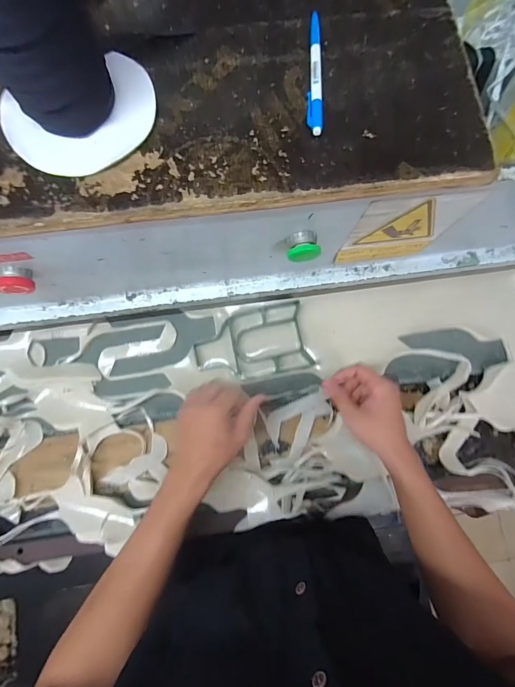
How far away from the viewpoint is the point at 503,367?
1.958 feet

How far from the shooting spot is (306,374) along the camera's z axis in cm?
58.8

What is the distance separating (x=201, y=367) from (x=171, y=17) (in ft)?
1.39

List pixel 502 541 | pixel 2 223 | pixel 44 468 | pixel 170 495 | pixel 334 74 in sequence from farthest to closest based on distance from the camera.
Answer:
pixel 502 541, pixel 44 468, pixel 170 495, pixel 334 74, pixel 2 223

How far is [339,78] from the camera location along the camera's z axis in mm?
341

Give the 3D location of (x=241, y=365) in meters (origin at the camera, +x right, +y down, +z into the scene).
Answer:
(-0.026, 0.035, 0.572)

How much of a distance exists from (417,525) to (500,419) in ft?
0.91

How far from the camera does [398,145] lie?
12.93 inches

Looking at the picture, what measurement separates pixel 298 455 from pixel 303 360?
0.15m

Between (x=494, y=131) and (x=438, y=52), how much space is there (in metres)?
0.12

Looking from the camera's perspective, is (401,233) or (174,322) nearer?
(401,233)

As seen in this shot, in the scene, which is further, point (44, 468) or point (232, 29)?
point (44, 468)

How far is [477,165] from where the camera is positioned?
1.053 ft

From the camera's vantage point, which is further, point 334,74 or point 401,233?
point 401,233

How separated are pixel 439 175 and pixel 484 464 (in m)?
0.46

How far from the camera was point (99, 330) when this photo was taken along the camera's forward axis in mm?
595

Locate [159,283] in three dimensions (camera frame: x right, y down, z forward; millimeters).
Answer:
(-144, -88, 527)

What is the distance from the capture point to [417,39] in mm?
354

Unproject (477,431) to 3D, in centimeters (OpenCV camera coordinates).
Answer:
(35.6, 14.2, 58.3)

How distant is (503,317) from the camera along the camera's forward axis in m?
0.61

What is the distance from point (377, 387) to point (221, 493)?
27.6 cm

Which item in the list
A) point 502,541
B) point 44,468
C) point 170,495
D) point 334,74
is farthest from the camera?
point 502,541

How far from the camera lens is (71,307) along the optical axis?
1.695 ft
